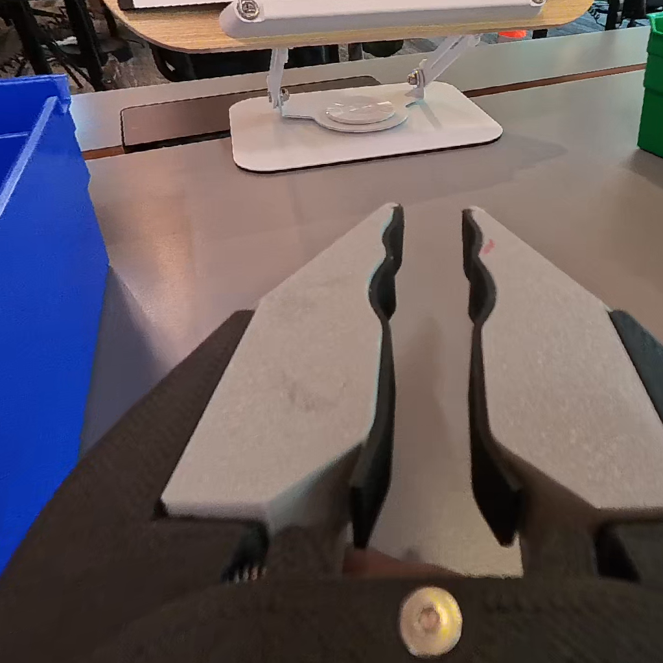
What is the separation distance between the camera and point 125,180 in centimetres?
41.0

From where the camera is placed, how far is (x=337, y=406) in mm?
80

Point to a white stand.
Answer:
(365,127)

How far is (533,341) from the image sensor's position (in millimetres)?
84

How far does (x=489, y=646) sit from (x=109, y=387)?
0.233 m

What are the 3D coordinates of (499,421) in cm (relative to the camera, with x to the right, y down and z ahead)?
(2.5, 1.2, 7.3)

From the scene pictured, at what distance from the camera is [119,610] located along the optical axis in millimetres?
64

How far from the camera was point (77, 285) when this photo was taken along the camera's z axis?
249mm

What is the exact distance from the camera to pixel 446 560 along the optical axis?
17.9cm

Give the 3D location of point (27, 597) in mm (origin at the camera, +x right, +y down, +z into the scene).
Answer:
(-30, 27, 67)

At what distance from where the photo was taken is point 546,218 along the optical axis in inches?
12.45

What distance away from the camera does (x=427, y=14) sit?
30.0 cm
